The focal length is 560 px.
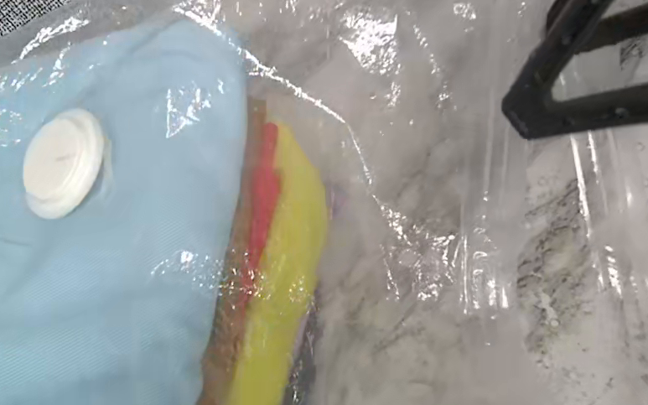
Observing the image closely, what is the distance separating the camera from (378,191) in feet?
1.23

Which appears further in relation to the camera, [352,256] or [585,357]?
[352,256]

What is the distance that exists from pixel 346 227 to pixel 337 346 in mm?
72

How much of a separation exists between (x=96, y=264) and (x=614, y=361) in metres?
0.25

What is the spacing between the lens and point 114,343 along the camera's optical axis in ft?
0.71

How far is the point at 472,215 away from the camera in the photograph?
1.155ft

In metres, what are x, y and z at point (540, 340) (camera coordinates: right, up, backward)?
(0.110, -0.067, -0.313)

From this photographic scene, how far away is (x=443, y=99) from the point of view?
0.39 metres

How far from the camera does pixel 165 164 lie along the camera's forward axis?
0.26 metres

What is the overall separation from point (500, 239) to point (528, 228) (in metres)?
0.02

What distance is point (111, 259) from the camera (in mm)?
227

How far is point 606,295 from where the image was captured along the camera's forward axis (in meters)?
0.31

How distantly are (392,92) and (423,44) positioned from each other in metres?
0.04

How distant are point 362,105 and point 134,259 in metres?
0.23

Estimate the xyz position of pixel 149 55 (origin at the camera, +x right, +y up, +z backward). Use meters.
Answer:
(-0.091, 0.071, -0.279)

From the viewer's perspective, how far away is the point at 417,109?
1.295ft

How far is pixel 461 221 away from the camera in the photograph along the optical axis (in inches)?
13.84

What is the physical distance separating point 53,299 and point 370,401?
0.603 ft

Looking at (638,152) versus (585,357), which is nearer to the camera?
(585,357)

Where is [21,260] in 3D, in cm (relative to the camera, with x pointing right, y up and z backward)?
(-13.1, -2.3, -22.5)
